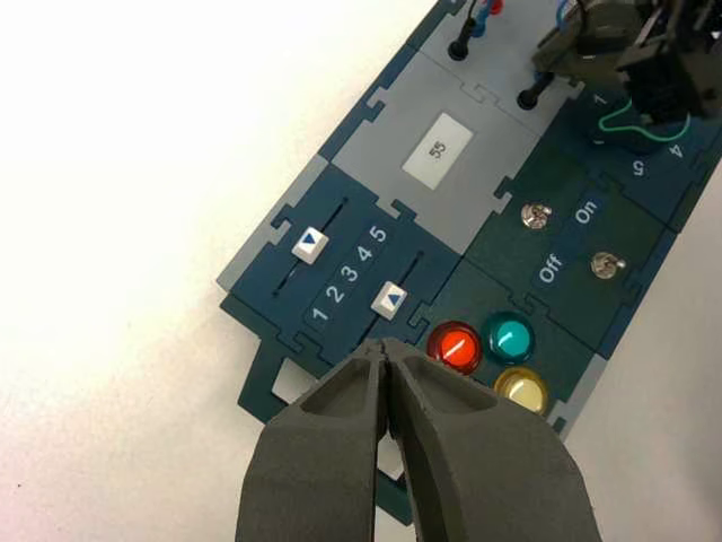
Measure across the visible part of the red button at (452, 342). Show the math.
Actual size ≈ 3.3 cm
Edges: (431, 332), (482, 357)
Size in pixels = sqrt((482 - 431)^2 + (357 - 332)^2) = 57 px
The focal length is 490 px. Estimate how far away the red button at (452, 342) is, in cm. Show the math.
Distance = focal length * actual size / size in pixels = 490 * 3.3 / 57 = 28.4 cm
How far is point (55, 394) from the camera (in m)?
0.344
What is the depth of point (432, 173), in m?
0.309
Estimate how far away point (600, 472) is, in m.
0.375
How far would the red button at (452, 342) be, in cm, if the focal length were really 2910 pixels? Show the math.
Distance = focal length * actual size / size in pixels = 2910 * 3.3 / 57 = 168.5 cm
